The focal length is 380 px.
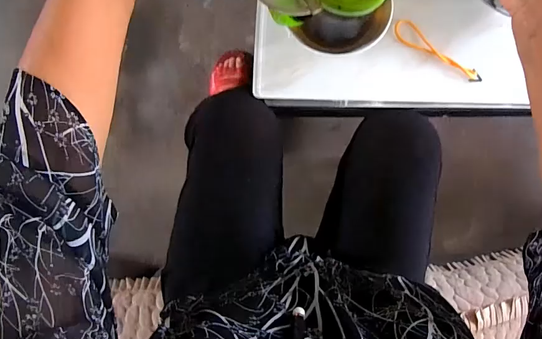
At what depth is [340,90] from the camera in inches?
18.11

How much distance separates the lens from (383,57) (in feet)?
1.486

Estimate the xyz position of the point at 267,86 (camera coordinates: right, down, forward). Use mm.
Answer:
(-5, -101, 461)

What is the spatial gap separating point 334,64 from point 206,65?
0.515 metres

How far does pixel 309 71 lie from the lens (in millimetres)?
461

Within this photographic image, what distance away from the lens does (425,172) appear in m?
0.458

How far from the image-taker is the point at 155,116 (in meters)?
0.934

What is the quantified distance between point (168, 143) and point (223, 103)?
1.684 feet

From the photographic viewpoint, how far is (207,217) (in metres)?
0.480

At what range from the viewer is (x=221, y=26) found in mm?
883

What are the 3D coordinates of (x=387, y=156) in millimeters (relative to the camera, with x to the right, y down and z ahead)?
(140, -14, 447)

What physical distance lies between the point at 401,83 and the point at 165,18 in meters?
0.674

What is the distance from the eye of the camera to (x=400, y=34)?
1.459 feet

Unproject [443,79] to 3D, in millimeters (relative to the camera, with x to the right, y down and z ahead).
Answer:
(223, -112, 450)

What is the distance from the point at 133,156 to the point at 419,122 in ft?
2.448

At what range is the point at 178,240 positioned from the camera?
1.608ft
